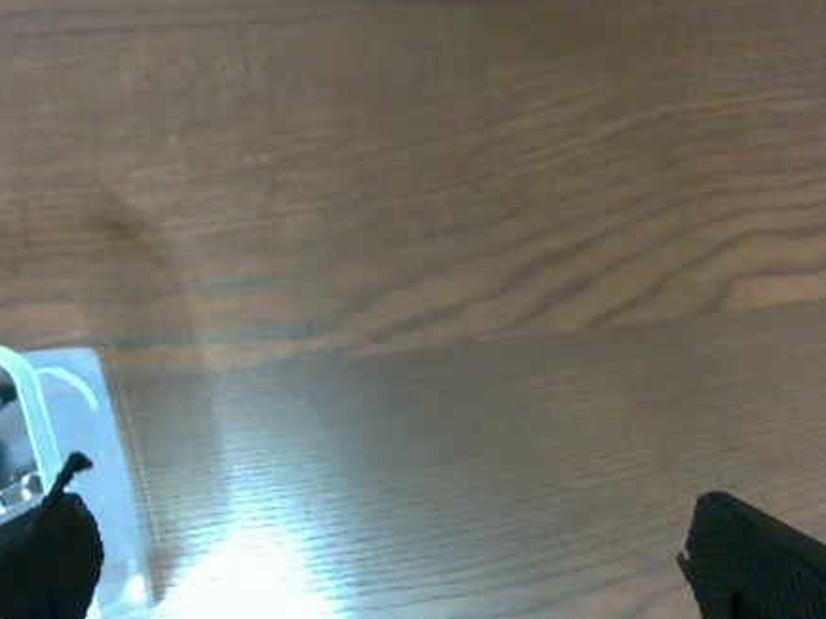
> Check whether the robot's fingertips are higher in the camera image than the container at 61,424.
no
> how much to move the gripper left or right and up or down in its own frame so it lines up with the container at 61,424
left: 7 inches, down: 5 inches
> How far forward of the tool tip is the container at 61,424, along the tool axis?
9 inches
